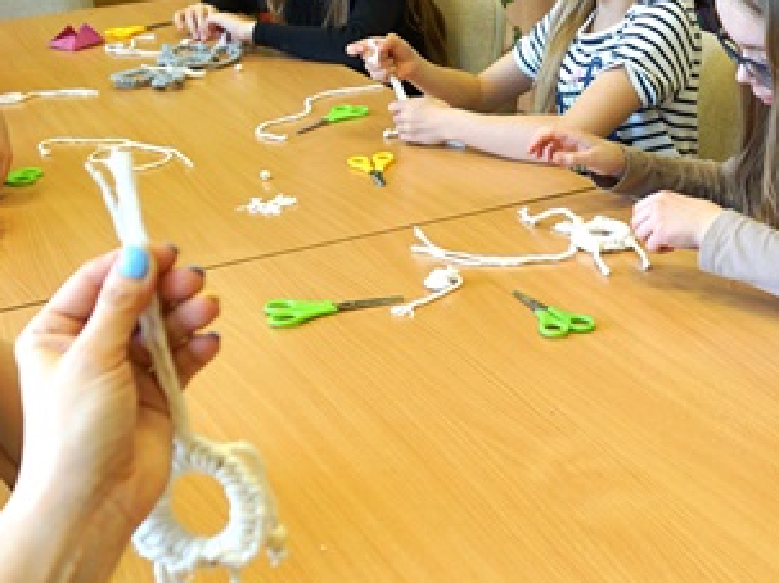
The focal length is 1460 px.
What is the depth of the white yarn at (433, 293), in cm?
172.9
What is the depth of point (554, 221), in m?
1.830
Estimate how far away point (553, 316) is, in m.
1.583
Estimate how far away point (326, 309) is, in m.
1.657
